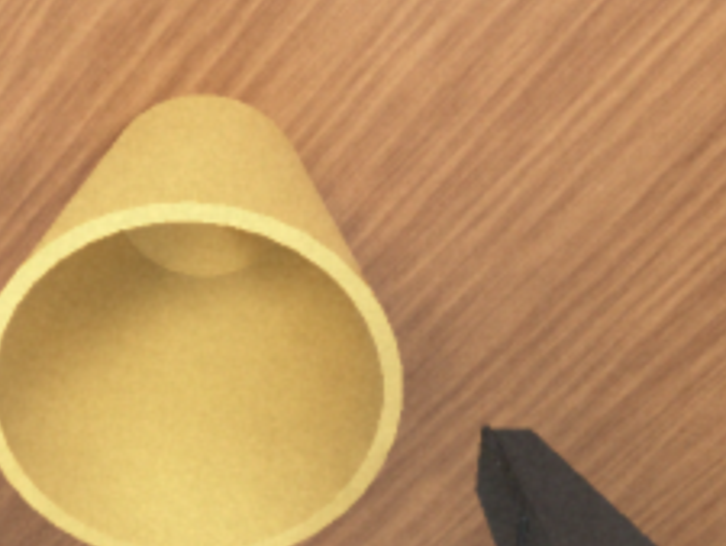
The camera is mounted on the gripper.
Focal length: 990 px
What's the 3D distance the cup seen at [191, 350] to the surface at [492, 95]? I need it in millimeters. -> About 89 millimeters, straight-line.
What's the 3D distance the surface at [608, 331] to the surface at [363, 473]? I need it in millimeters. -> About 114 millimeters, straight-line.
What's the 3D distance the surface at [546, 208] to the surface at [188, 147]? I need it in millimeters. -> About 102 millimeters, straight-line.
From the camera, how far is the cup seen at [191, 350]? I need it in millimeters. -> About 215 millimeters.
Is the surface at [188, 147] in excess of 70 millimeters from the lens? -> Yes.
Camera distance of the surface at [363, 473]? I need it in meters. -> The surface at [363, 473] sits about 0.169 meters away.
